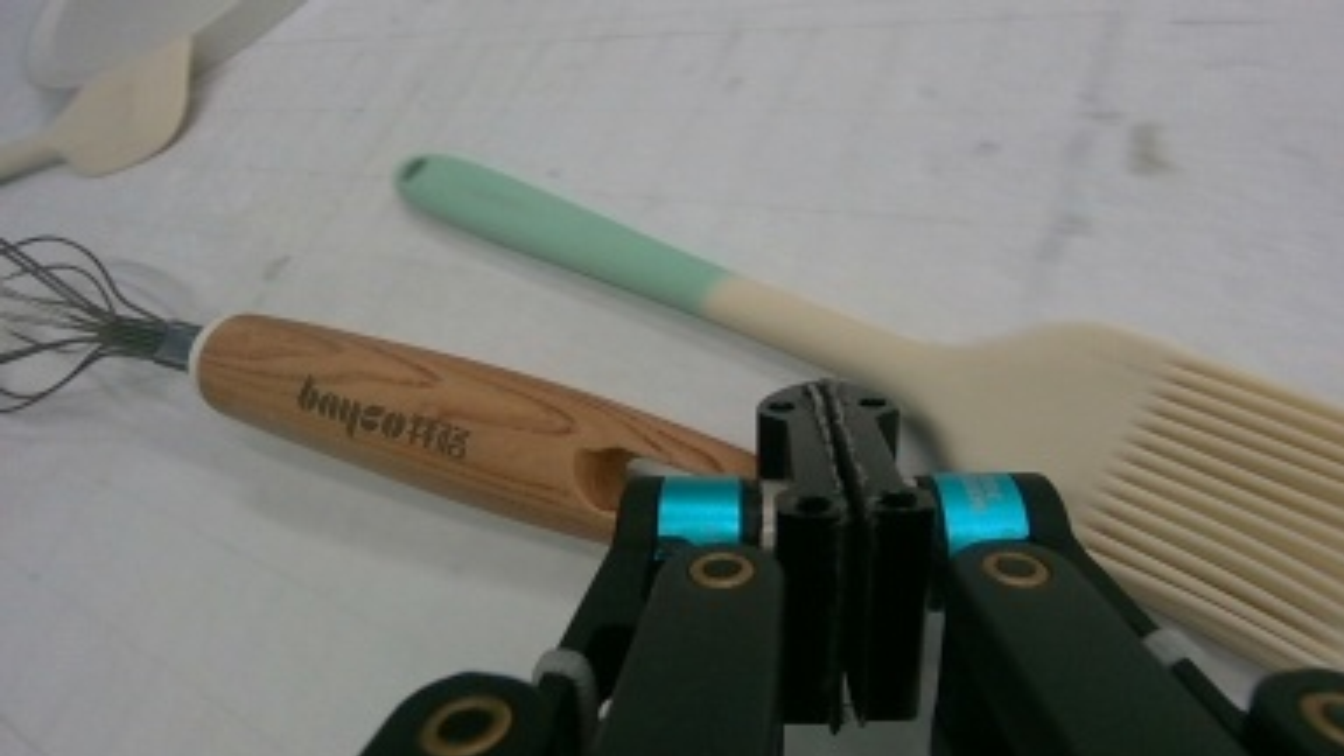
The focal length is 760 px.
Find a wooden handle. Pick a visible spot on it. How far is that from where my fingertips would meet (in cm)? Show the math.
Where the fingertips would meet: at (803, 463), depth ≈ 11.2 cm
Wooden handle: at (509, 442), depth ≈ 11.8 cm
Forward = object depth - fingertip depth = 11.8 - 11.2 = 0.6 cm
Right of the fingertips ≈ -4.5 cm
Down from the fingertips ≈ -0.3 cm
Total distance = √(forward² + right² + down²) = √(0.6² + (-4.5)² + (-0.3)²) = 4.5 cm
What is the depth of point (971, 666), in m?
0.065
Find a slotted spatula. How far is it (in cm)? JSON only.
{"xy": [1244, 495], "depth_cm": 8.7}
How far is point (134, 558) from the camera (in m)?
0.163
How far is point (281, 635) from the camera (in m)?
0.138
